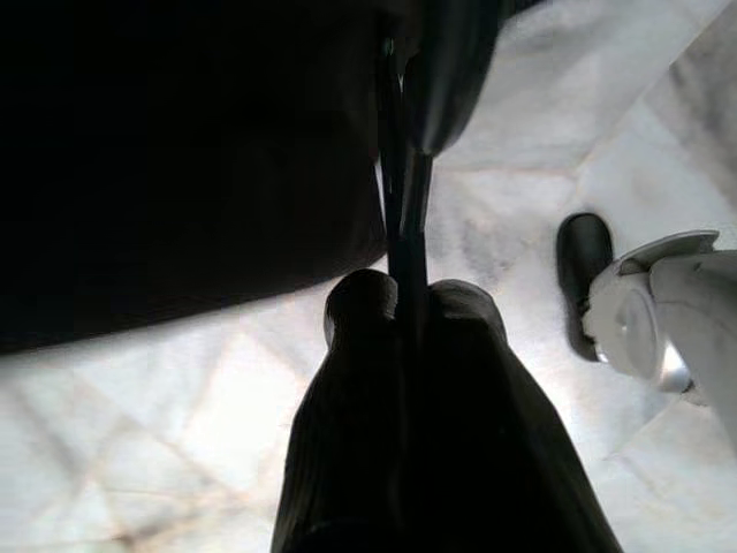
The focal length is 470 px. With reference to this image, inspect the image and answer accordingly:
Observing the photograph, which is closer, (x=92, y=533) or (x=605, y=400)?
(x=605, y=400)

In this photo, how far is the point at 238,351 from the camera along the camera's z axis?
2.340 ft

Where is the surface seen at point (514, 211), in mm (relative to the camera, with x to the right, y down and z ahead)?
(181, -85, 607)

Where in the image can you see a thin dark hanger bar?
(396,173)

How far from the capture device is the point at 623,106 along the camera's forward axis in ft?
1.88

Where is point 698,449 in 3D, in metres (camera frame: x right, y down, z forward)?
(0.437, 0.232, 0.631)

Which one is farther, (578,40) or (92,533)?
(92,533)

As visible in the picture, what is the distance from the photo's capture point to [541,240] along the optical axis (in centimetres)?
60.7

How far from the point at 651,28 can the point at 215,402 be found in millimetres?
781

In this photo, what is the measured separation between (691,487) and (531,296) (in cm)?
34.1

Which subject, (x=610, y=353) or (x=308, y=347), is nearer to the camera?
(x=610, y=353)

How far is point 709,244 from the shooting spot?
28.9cm

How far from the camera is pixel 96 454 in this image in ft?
2.63

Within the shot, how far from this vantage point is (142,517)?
2.620 feet

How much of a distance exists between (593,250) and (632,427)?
26.3cm

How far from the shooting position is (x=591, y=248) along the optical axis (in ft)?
1.85

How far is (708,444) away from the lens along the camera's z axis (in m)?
0.63

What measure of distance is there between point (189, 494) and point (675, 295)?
777mm
